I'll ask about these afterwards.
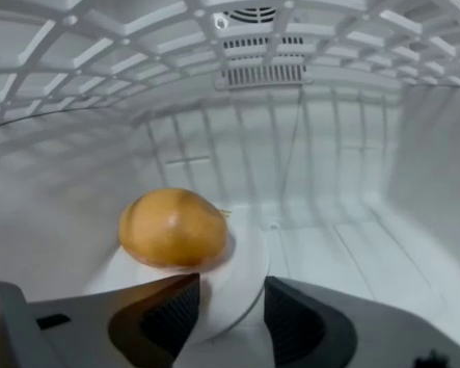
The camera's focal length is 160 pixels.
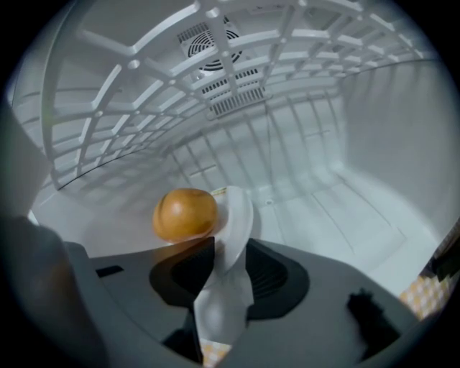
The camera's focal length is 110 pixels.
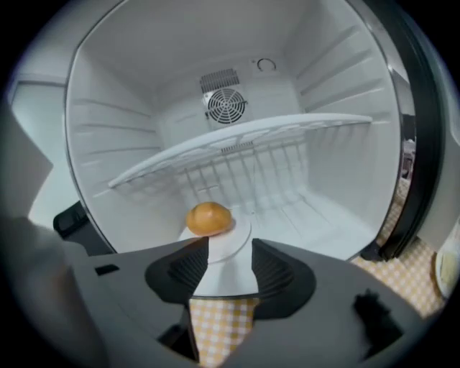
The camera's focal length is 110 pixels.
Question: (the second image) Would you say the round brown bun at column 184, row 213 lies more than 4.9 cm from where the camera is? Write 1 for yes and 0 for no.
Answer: 1

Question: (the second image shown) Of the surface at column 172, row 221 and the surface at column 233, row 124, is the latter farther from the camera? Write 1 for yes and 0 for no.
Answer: 1

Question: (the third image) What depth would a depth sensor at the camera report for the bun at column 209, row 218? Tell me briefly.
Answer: Around 18.0 cm.

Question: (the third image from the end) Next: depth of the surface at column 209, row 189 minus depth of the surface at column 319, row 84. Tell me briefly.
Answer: 6.2 cm more distance.

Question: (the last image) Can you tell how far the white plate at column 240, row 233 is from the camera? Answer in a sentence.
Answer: It's 20.4 cm away.

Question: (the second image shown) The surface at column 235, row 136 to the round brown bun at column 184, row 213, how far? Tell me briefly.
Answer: Just about 13.4 cm.

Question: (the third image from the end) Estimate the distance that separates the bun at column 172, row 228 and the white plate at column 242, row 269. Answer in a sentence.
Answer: My estimate is 7.0 cm.

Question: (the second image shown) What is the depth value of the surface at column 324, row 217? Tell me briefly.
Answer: Depth: 10.6 cm.

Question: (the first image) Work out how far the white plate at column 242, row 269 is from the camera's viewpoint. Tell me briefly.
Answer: 12.1 cm or so.

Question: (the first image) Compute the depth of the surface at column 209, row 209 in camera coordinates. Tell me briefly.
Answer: 12.0 cm or so.

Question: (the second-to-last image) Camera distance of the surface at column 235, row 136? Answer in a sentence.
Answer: The surface at column 235, row 136 sits about 16.6 cm away.

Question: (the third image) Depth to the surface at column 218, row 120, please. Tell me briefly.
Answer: 22.6 cm.

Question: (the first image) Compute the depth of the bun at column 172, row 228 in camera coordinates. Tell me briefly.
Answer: About 9.5 cm from the camera.

